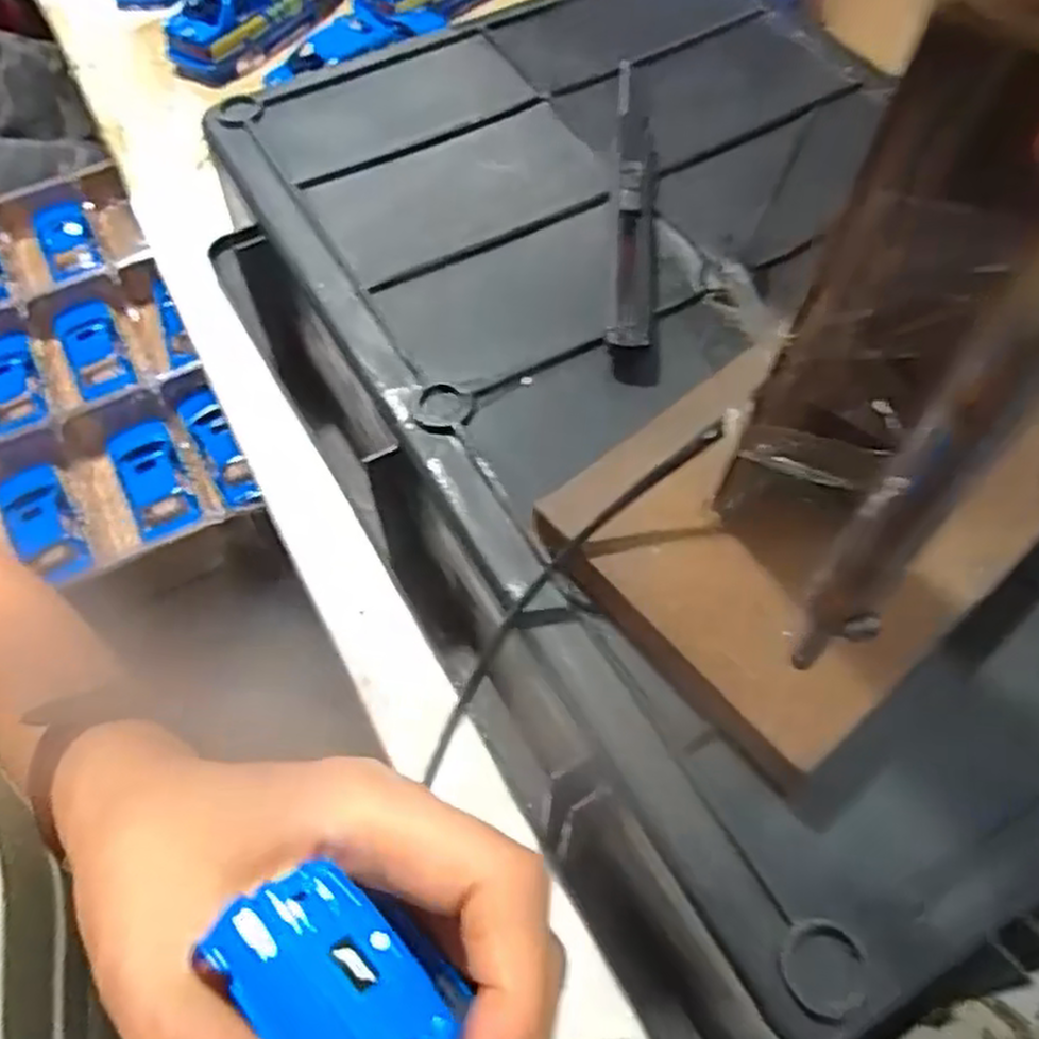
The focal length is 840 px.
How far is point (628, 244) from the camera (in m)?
0.32
